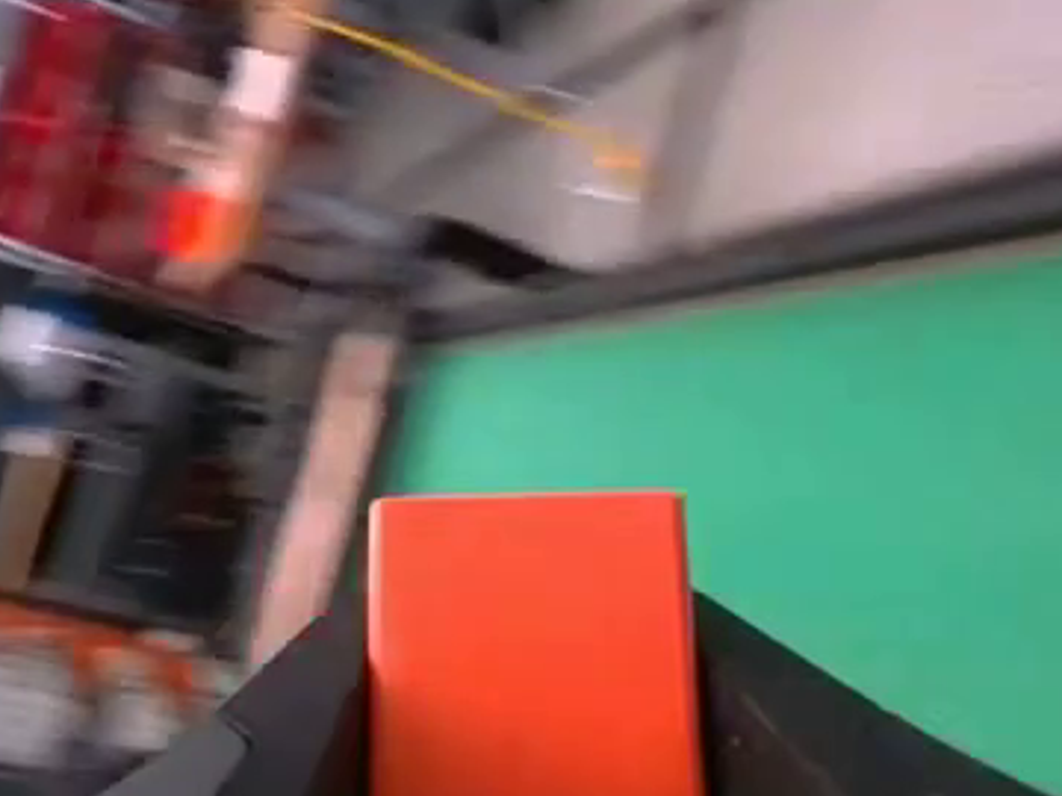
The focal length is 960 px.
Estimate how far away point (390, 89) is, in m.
3.965
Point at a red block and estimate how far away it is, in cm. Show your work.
Position in the image: (529, 664)
Edge pixels: (367, 663), (694, 663)
Span in the image = 694 - 367 = 327 px
Real span ~ 2.9 cm
Distance from the camera = focal length * real span / span in the image = 960 * 2.9 / 327 = 8.5 cm
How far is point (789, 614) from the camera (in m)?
0.314
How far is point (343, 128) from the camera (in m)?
4.456
